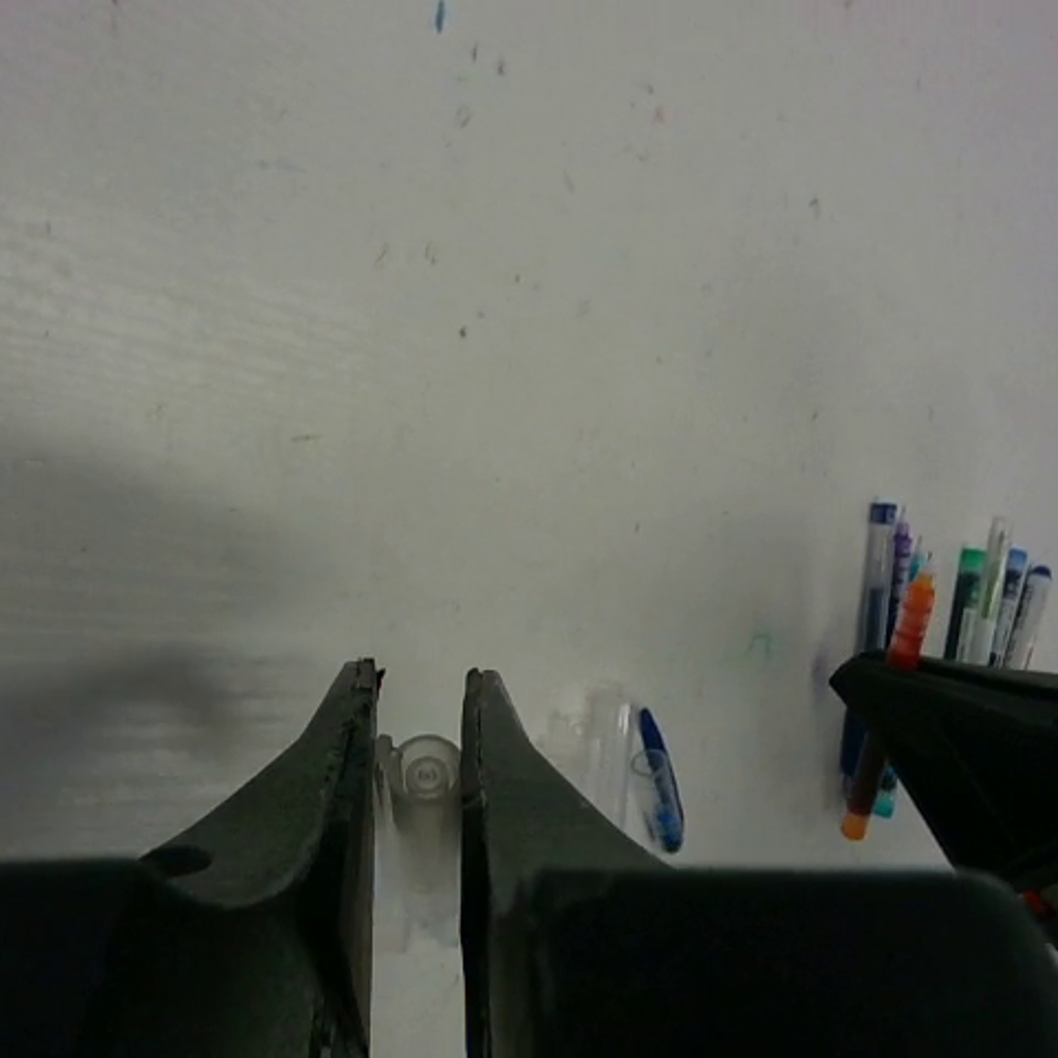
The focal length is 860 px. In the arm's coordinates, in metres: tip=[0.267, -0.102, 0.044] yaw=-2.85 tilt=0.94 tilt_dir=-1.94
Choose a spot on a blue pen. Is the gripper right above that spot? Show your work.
Blue pen: pixel (655, 781)
Where the gripper would land: (326, 632)
Error right in the image ~ 0.113 m
Error up in the image ~ -0.066 m
Image right, in the arm's axes = (cos(yaw), sin(yaw)) = (cos(-2.85), sin(-2.85)) = (-0.958, -0.287)
Image up, in the arm's axes = (-sin(yaw), cos(yaw)) = (0.287, -0.958)
Move = error right * image right + error up * image up = 0.113 * (-0.958, -0.287) + (-0.066) * (0.287, -0.958) = (-0.127, 0.031) m
Target = tip + move = (0.267, -0.102) + (-0.127, 0.031) = (0.140, -0.071) m
Distance to move = sqrt((-0.127)**2 + 0.031**2) = 0.131 m
Lined up (within 0.02 m)? 0.131 >= 0.02, so no
